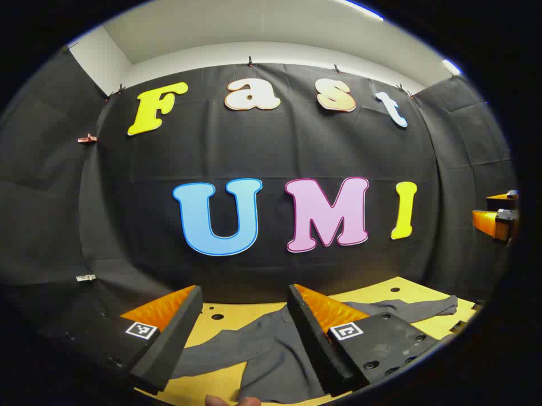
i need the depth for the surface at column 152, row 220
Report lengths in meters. Around 0.562m
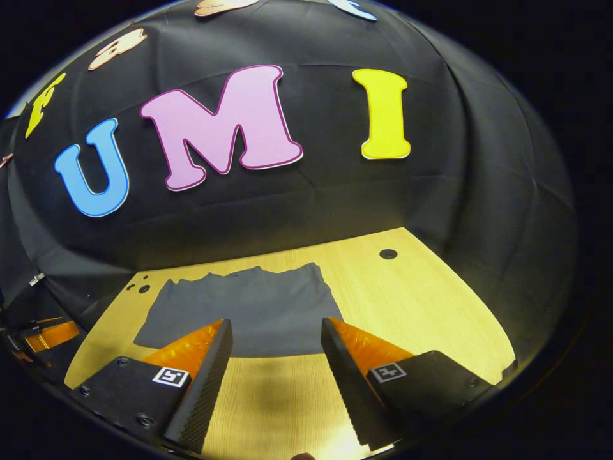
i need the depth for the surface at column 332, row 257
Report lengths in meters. Around 0.589m
